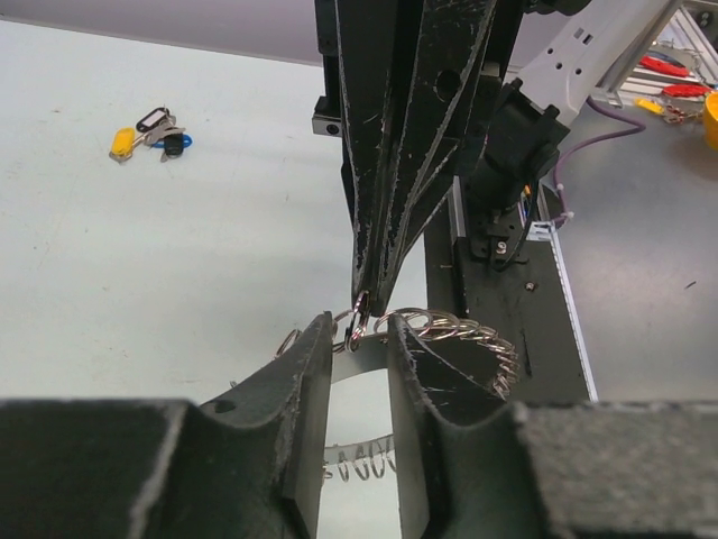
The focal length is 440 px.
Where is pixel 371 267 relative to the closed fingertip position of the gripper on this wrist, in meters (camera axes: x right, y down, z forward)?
(0.005, -0.019, 0.008)

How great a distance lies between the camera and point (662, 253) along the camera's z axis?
55.3cm

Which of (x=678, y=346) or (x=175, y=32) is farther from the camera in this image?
(x=175, y=32)

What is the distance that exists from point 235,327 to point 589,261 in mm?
419

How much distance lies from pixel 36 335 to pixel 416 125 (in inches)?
16.45

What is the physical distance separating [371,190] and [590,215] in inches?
20.37

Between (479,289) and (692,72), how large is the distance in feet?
2.292

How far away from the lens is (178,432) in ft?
0.119

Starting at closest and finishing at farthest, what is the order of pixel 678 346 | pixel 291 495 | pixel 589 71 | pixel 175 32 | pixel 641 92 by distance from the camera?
pixel 291 495
pixel 589 71
pixel 678 346
pixel 175 32
pixel 641 92

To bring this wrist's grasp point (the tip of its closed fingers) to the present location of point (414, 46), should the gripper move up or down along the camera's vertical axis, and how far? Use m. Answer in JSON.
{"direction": "up", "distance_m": 0.091}

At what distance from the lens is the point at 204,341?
1.357 ft

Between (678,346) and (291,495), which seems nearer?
(291,495)

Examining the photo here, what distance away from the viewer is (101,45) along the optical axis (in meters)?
0.618

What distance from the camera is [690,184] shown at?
0.636 metres

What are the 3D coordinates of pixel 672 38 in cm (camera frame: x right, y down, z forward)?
(61.0, -46.1, 85.6)

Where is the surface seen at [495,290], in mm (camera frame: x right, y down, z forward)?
(147, 19, 485)

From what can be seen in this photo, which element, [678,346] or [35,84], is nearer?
[678,346]

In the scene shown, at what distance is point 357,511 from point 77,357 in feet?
0.918

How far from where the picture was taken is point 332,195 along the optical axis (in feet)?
1.741

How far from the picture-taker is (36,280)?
42.3 cm

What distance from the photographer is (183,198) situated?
0.498m

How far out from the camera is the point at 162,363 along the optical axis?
39.7cm

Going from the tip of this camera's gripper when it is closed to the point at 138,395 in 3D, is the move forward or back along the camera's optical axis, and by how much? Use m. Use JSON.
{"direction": "forward", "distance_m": 0.231}

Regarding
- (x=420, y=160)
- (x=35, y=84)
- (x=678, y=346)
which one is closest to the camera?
(x=420, y=160)

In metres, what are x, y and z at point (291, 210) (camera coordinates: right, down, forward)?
(-0.083, -0.072, 0.510)

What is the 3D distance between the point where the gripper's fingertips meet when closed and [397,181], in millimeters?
50

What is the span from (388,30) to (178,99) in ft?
1.764
